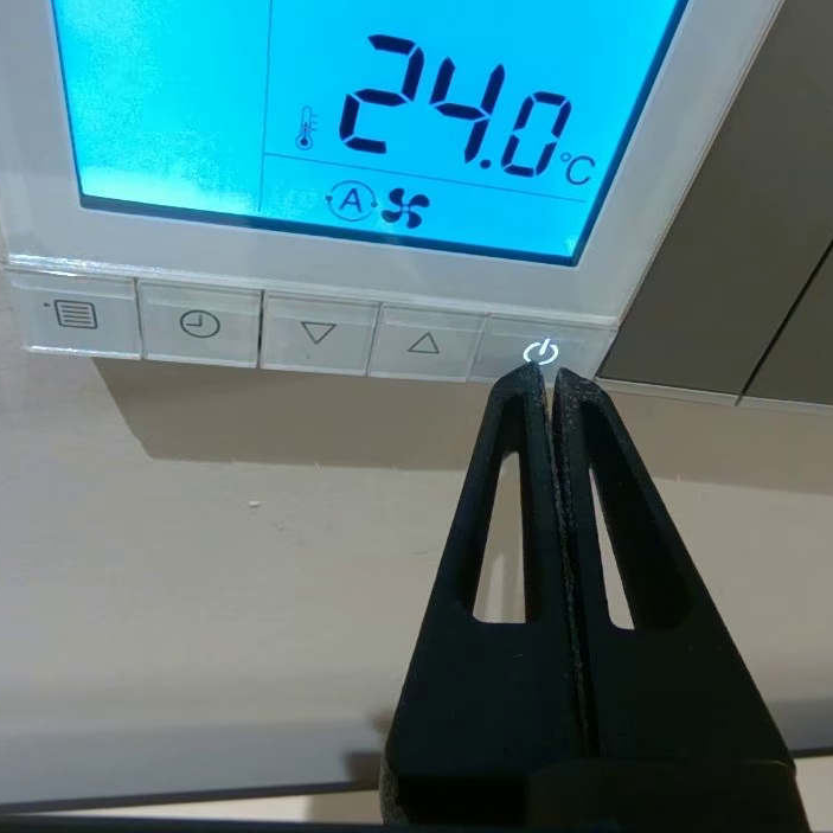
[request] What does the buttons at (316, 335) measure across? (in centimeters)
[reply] 1.6 centimeters
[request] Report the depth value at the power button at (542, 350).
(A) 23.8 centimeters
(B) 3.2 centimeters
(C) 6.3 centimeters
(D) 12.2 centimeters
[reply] D
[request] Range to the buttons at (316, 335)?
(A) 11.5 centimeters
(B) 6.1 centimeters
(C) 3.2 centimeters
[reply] A
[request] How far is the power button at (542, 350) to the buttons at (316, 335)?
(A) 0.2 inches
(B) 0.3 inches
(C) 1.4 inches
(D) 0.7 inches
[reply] C
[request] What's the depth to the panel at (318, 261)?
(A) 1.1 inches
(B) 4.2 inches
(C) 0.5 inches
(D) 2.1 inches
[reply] B
